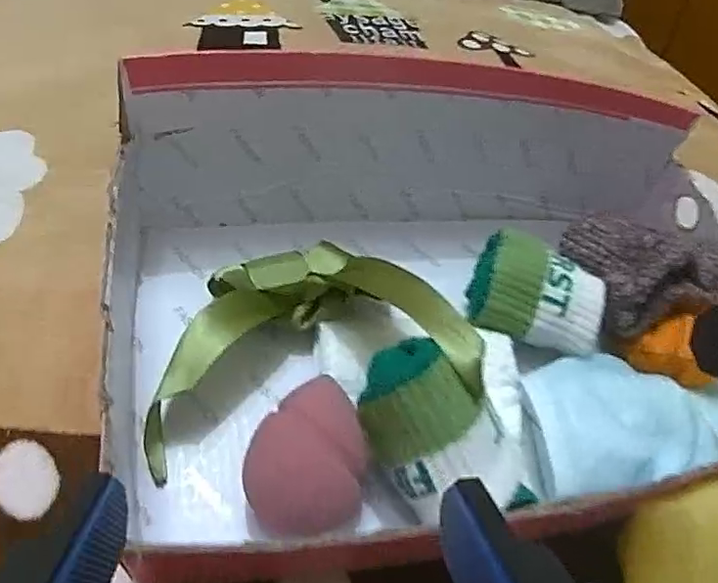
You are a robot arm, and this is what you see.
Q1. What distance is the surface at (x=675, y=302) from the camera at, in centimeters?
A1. 23.3 centimeters

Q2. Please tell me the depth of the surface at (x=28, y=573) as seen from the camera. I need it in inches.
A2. 2.9 inches

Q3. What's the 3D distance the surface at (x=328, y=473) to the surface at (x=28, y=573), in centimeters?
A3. 10.2 centimeters

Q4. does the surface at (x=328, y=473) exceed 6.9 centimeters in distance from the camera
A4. yep

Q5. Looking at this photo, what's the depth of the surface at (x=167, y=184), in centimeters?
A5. 24.5 centimeters

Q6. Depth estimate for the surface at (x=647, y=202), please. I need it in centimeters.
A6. 31.2 centimeters

